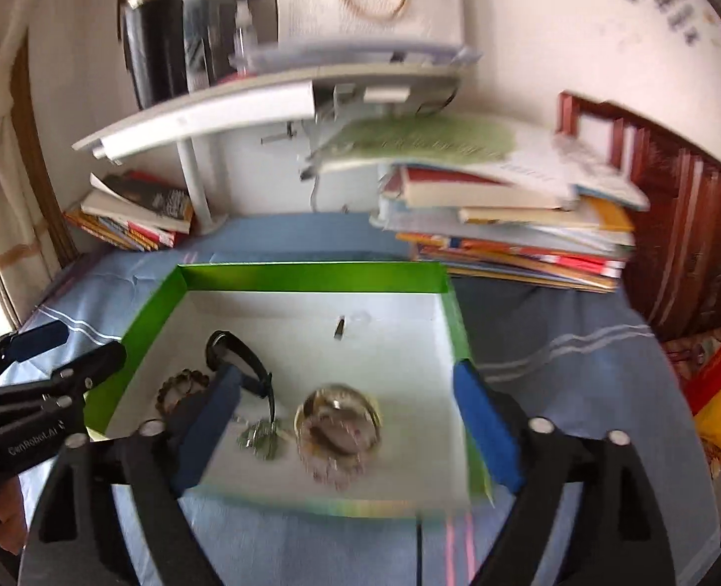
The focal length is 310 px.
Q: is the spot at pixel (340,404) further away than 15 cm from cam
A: Yes.
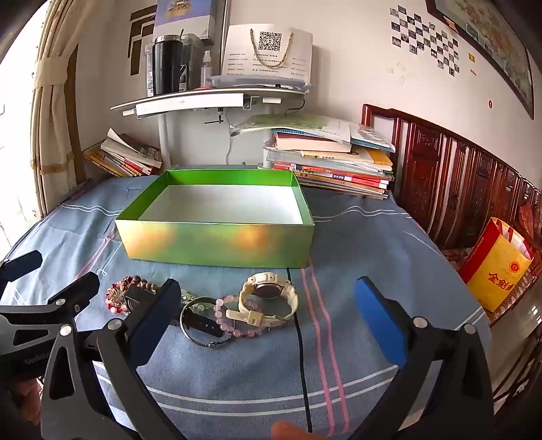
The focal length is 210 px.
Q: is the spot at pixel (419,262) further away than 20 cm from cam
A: Yes.
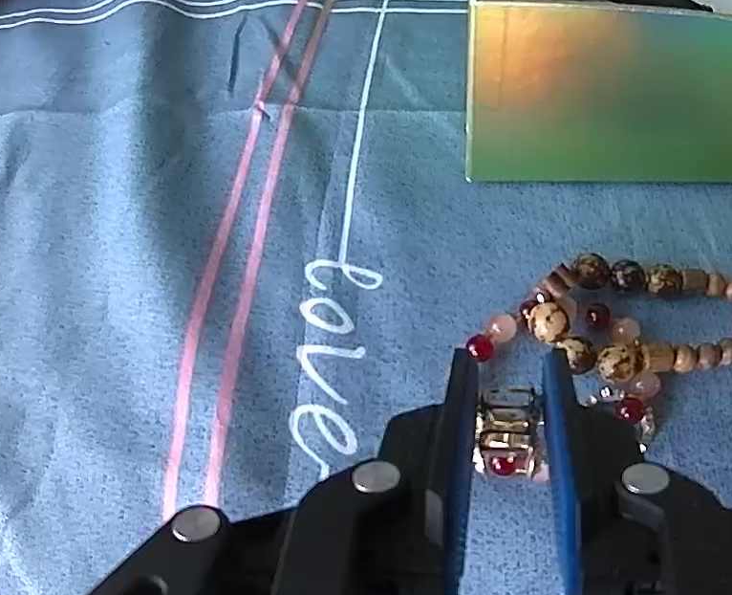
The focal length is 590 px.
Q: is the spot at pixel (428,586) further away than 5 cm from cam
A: Yes.
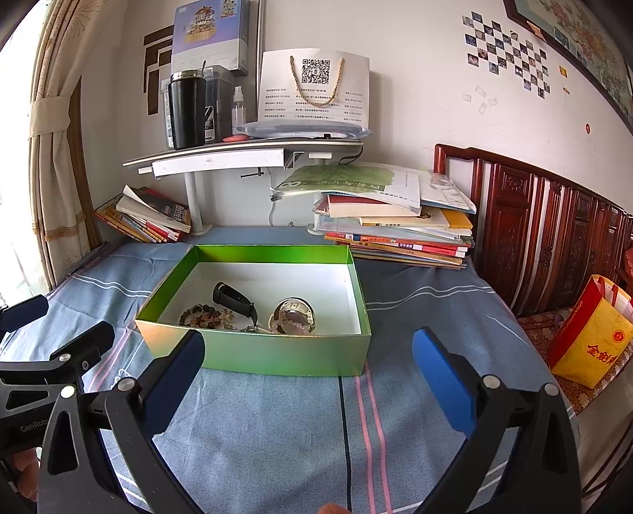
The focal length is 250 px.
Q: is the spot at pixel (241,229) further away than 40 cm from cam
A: Yes.
